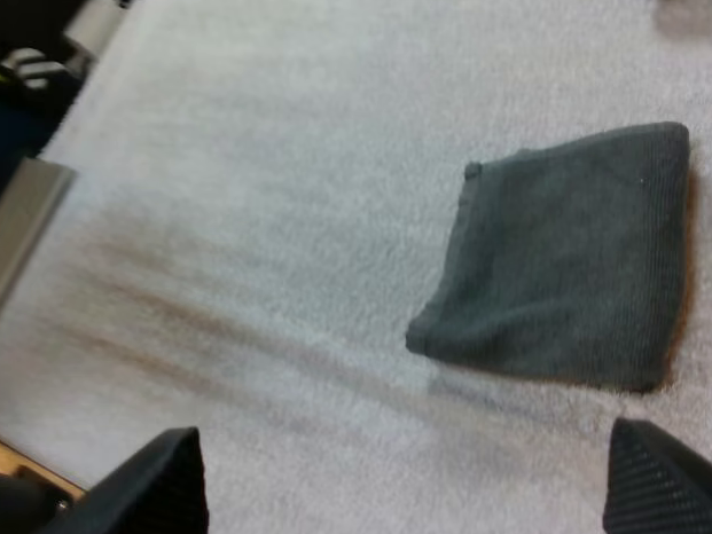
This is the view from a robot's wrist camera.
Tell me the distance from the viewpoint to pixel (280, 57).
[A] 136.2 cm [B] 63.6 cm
[B] 63.6 cm
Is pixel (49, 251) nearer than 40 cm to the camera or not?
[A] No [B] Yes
[A] No
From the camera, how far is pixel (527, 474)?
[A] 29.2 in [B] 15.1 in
[B] 15.1 in
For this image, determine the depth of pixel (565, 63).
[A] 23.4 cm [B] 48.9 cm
[B] 48.9 cm
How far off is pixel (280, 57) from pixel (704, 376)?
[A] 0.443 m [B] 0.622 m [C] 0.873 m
[A] 0.443 m
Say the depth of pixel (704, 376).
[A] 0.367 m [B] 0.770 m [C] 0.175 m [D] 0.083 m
[A] 0.367 m
